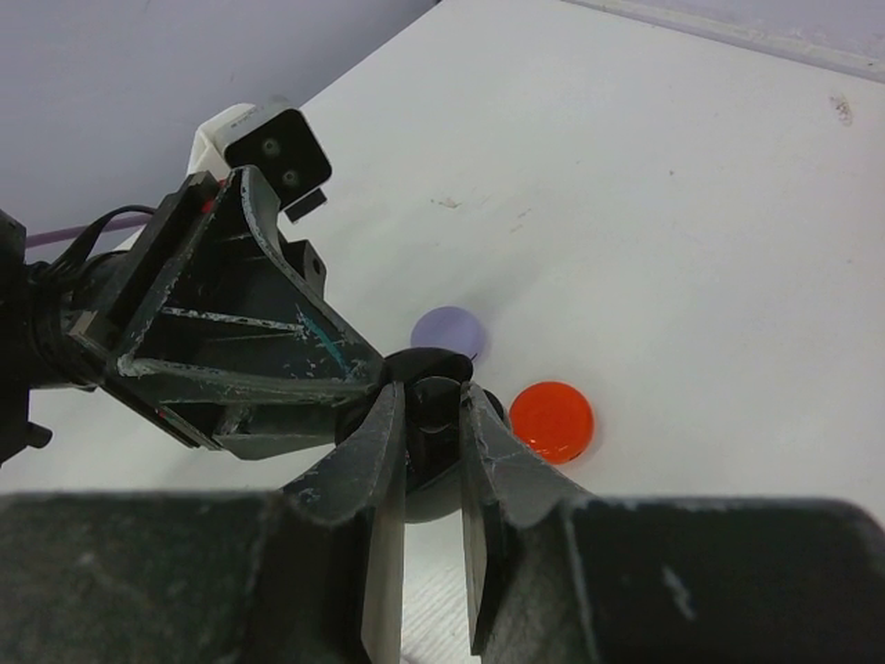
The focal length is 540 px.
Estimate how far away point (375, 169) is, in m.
0.502
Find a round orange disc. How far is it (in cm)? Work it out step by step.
Location: (551, 415)
Opposite edges: (522, 392), (587, 447)
Size in the image = √((587 − 522)² + (447 − 392)²) = 85 px
Physical size ≈ 4.7 cm
Depth = focal length × physical size / size in the image = 540 × 4.7 / 85 = 29.9 cm
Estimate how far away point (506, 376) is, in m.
0.349
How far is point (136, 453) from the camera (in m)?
0.405
